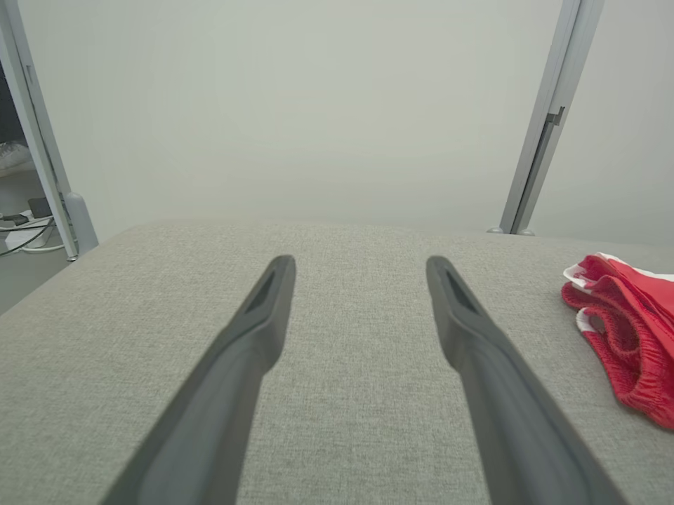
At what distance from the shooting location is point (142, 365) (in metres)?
0.253

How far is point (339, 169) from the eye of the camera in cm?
71.6

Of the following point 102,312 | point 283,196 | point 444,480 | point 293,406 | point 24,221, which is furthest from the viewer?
point 24,221

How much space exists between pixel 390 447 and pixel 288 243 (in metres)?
0.257

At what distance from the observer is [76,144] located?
766 mm

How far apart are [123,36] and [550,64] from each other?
0.775 meters

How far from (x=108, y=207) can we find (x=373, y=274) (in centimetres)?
76.6

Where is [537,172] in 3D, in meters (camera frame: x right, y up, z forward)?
(0.415, 0.167, 0.671)

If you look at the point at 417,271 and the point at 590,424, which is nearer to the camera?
the point at 590,424

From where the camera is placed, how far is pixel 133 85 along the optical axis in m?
0.684

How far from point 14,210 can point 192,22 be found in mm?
1190

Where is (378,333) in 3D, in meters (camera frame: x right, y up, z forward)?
(0.032, -0.064, 0.272)

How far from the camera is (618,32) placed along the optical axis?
523 millimetres

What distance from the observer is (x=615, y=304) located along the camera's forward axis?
23.8 cm

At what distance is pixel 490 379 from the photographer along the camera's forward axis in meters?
0.064

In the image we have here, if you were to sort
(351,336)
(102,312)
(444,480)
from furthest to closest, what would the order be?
(102,312)
(351,336)
(444,480)

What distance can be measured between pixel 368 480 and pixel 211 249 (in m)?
0.291

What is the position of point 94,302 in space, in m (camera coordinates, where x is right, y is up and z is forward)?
(-0.213, -0.044, 0.319)

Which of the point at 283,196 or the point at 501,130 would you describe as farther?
the point at 283,196

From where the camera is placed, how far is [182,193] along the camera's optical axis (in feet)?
2.607

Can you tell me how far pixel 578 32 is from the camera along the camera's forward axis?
53.5cm

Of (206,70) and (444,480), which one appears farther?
(206,70)

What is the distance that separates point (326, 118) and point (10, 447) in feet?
2.024
